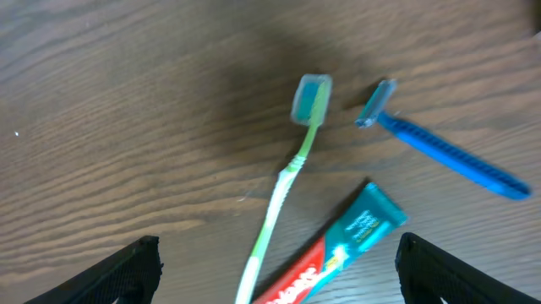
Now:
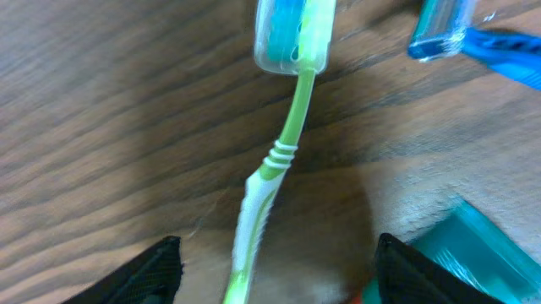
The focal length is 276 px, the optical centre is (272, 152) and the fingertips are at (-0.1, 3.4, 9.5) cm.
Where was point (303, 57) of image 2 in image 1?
[312, 118]
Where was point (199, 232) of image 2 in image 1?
[246, 198]
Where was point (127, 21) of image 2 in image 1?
[231, 88]
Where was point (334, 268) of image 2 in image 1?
[316, 214]
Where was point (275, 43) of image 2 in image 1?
[301, 111]
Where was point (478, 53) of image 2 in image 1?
[389, 128]
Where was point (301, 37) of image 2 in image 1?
[313, 110]
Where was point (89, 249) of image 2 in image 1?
[182, 202]
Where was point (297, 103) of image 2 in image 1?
[307, 139]
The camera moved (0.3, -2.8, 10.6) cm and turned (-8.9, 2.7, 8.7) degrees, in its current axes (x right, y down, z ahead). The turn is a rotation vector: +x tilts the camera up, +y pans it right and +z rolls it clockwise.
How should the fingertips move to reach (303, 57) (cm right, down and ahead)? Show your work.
Match in image 1: (312, 118)
Lens distortion: small, but the parallax is too slight for a reliable depth
Depth by eye ~ 9.0 cm
Right of the camera = (x - centre x) * depth / focal length = (303 - 272) * 9.0 / 276 = 1.0 cm
Down from the camera = (y - centre y) * depth / focal length = (57 - 152) * 9.0 / 276 = -3.1 cm
Offset = (right, down, depth) - fingertips = (1.0, -3.1, 9.0) - (-0.1, 3.4, 9.5) = (1.1, -6.5, -0.5) cm
Between the fingers? no
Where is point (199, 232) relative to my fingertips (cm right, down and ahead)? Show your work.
Match in image 1: (246, 198)
Lens distortion: small
Without the rotation = (246, 198) rotated by (8.9, -2.7, -8.7) degrees = (237, 159)
Disparity in y = 159 - 232 = -73 px
Pixels from centre = 159 - 152 = 7 px
Depth = (focal length * move down - pixels from centre * move ahead) / disparity = (276 * (-2.8) - 7 * 10.6) / (-73) = (-772.8 - 74.2) / (-73) = -847 / (-73) = 11.6 cm
Right of the camera = (x - centre x) * depth / focal length = (199 - 272) * 11.6 / 276 = -3.1 cm
Down from the camera = (y - centre y) * depth / focal length = (232 - 152) * 11.6 / 276 = 3.4 cm
Offset = (right, down, depth) - fingertips = (-3.1, 3.4, 11.6) - (-0.1, 3.4, 9.5) = (-3.0, 0.0, 2.1) cm
Between the fingers? no
